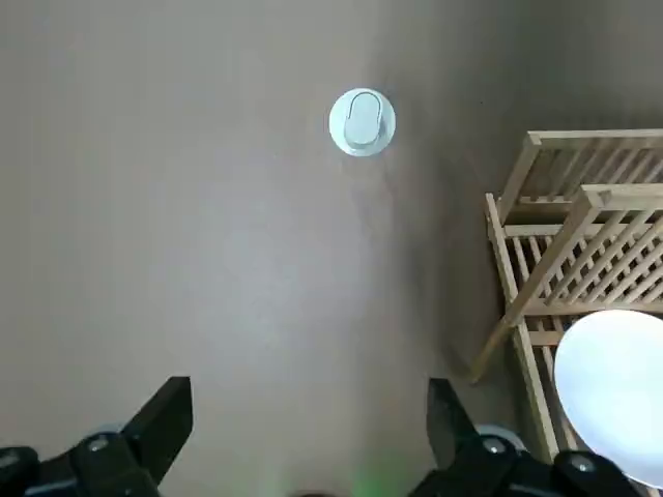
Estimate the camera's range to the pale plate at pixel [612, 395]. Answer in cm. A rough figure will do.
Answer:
46 cm
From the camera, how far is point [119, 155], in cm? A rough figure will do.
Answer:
59 cm
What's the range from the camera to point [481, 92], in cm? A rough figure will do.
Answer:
56 cm
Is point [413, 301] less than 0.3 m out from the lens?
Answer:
no
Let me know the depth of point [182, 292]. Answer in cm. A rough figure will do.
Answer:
63 cm
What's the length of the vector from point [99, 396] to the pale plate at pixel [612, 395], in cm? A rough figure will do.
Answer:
75 cm
